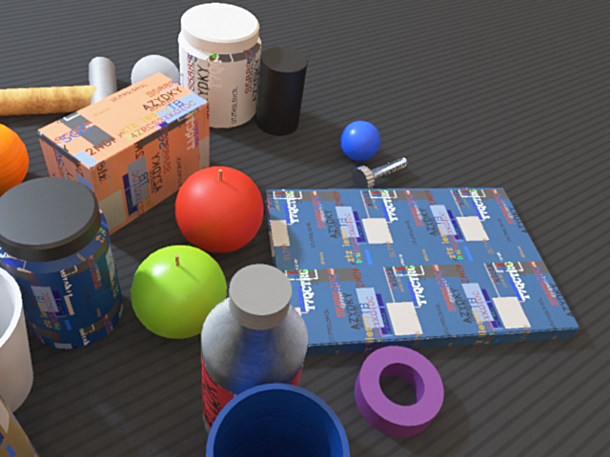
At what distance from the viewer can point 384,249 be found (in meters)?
0.46

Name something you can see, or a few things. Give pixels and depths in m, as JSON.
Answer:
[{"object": "bottle", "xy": [251, 339], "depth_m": 0.266}, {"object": "bolt", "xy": [368, 177], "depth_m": 0.512}]

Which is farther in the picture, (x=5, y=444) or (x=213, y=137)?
(x=213, y=137)

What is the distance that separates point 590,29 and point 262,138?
0.60m

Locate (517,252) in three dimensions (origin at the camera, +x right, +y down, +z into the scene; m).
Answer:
(0.186, 0.021, 0.478)

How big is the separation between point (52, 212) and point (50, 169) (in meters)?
0.14

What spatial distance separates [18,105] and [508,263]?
0.48 meters

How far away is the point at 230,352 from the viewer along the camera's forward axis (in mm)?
272

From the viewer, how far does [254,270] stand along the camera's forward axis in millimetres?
269

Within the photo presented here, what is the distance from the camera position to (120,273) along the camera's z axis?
0.43 metres

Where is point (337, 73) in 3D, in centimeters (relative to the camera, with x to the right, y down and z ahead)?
(4.0, -18.9, 66.6)

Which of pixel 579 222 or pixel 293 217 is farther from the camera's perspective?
pixel 579 222

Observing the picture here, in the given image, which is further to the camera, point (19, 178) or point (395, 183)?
point (395, 183)

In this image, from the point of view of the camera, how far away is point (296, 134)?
0.57 meters

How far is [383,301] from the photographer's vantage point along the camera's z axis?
1.392ft

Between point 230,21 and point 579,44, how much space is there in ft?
1.85

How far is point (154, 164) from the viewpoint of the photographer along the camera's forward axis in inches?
17.70

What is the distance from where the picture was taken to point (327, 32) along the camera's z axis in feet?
2.40
